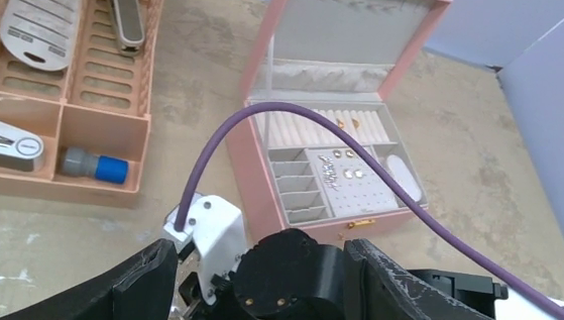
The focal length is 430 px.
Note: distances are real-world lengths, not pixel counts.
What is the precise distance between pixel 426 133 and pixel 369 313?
2.366ft

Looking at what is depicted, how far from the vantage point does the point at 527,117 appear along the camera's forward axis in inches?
39.22

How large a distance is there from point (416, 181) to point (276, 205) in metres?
0.216

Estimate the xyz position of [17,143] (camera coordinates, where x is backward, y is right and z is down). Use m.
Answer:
(-0.414, -0.251, -0.015)

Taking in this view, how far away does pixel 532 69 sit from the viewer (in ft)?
3.284

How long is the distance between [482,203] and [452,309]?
2.458 feet

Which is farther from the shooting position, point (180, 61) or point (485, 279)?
point (180, 61)

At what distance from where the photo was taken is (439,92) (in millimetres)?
876

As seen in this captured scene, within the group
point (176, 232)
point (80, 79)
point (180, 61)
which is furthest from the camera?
point (180, 61)

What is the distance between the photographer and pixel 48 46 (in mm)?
507

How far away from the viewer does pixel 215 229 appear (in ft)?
1.066

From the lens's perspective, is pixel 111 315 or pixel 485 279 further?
pixel 485 279

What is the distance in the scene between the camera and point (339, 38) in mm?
536

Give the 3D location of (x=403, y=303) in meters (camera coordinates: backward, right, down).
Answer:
(-0.089, 0.025, 0.030)

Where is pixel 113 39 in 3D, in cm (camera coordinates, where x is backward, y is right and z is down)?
(-58.6, -22.5, -16.0)

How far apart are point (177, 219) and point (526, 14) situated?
922 millimetres

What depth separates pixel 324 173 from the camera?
0.532 meters

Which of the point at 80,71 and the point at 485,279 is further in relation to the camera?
the point at 80,71

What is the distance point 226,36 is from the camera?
0.690m

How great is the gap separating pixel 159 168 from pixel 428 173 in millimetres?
451

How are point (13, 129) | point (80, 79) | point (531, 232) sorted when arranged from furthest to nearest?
1. point (531, 232)
2. point (80, 79)
3. point (13, 129)

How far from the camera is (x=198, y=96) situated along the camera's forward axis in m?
0.607

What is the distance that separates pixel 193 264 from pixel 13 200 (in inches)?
8.70
